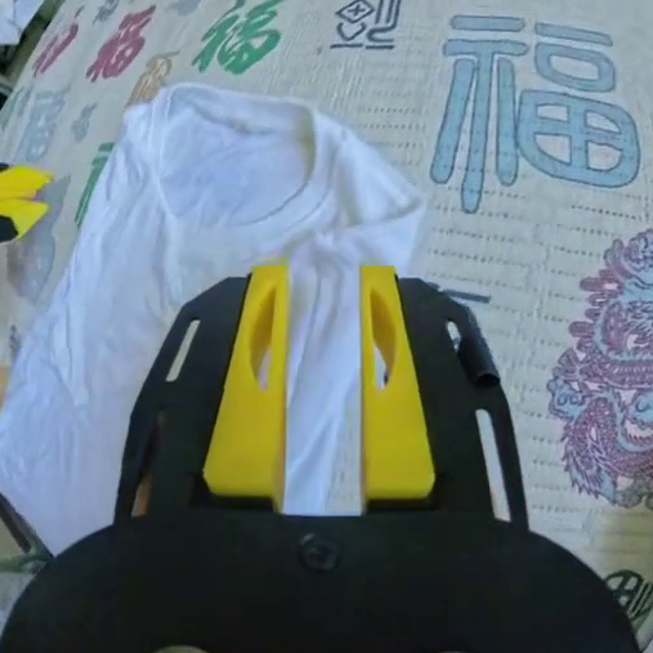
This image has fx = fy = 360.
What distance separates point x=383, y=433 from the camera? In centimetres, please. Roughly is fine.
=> Approximately 7 centimetres.
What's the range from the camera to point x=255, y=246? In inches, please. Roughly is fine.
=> Approximately 9 inches.
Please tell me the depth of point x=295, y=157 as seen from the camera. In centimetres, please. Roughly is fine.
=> Approximately 22 centimetres.
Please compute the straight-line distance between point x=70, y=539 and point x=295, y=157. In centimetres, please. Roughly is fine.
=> Approximately 46 centimetres.
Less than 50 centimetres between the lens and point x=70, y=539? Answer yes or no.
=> Yes.
